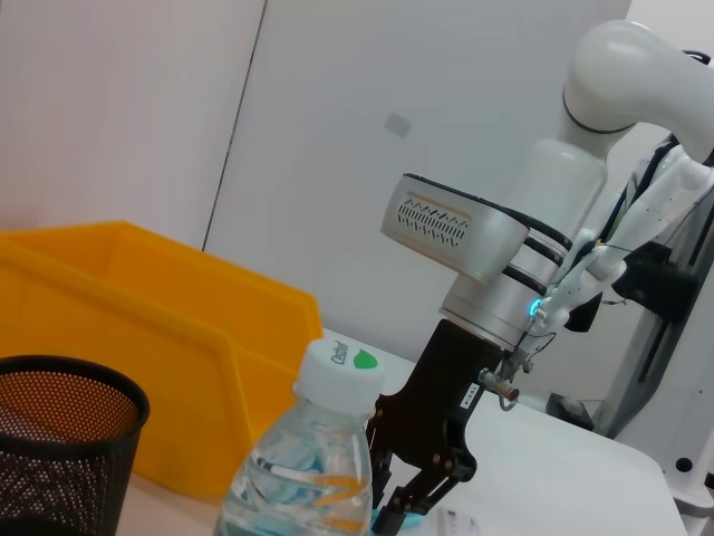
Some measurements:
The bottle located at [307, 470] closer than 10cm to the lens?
no
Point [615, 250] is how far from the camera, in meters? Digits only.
1.801
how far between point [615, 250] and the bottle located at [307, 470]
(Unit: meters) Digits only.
1.713
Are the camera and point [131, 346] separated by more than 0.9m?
no
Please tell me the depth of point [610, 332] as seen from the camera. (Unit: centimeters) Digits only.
250.7
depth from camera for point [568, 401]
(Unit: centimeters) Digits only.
228.3
